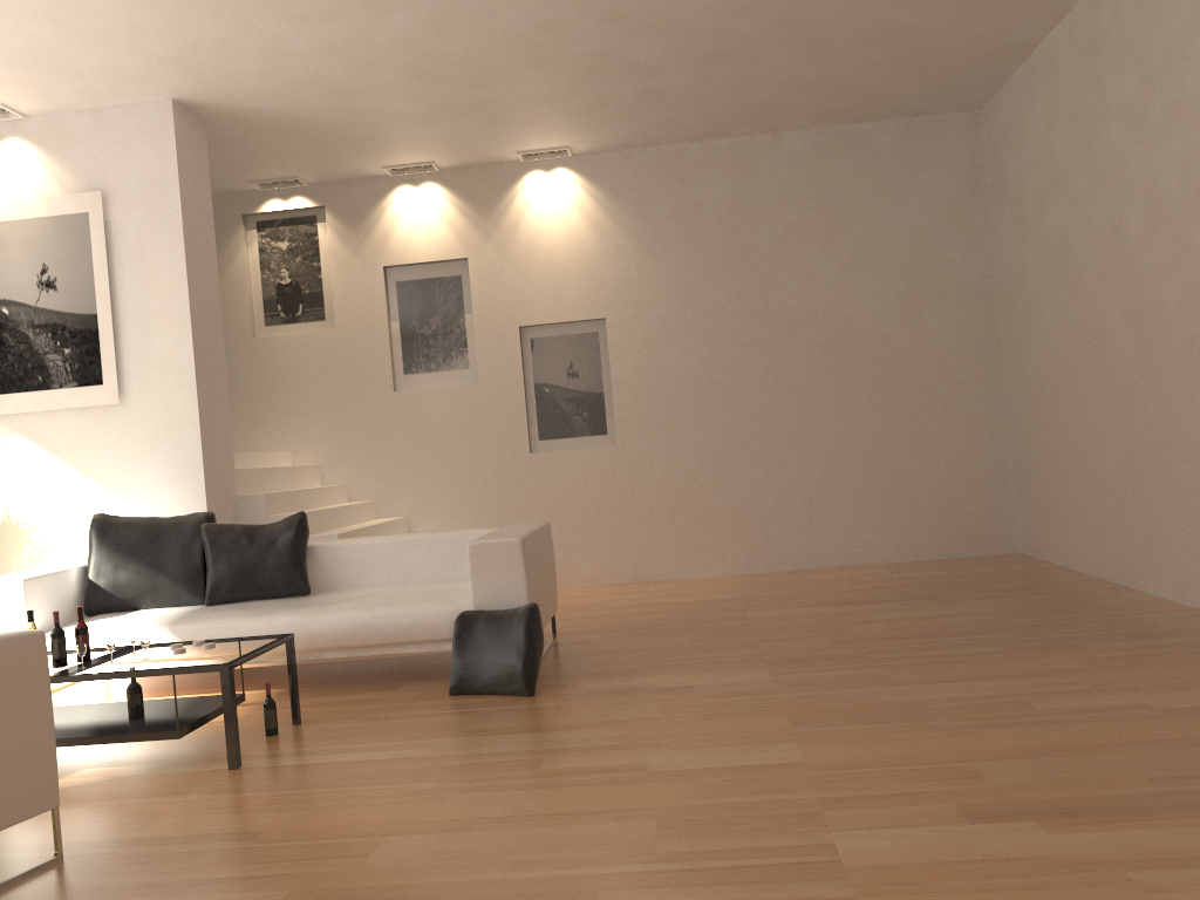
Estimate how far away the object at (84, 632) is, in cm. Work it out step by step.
Edge pixels: (81, 605), (84, 666)
Actual size ≈ 26.8 cm
Apparent size = √((84 - 81)² + (666 - 605)²) = 61 px
Focal length ≈ 1040 px
Distance from the camera = focal length × actual size / apparent size = 1040 × 26.8 / 61 = 456.9 cm
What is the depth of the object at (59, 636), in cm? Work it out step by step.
Edge pixels: (55, 611), (60, 667)
Actual size ≈ 24.7 cm
Apparent size = √((60 - 55)² + (667 - 611)²) = 56 px
Distance from the camera = focal length × actual size / apparent size = 1040 × 24.7 / 56 = 458.7 cm
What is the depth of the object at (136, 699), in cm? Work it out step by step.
Edge pixels: (133, 676), (136, 720)
Actual size ≈ 19.6 cm
Apparent size = √((136 - 133)² + (720 - 676)²) = 44 px
Distance from the camera = focal length × actual size / apparent size = 1040 × 19.6 / 44 = 463.3 cm
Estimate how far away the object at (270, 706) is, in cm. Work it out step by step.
Edge pixels: (268, 682), (271, 736)
Actual size ≈ 24.6 cm
Apparent size = √((271 - 268)² + (736 - 682)²) = 54 px
Distance from the camera = focal length × actual size / apparent size = 1040 × 24.6 / 54 = 473.8 cm
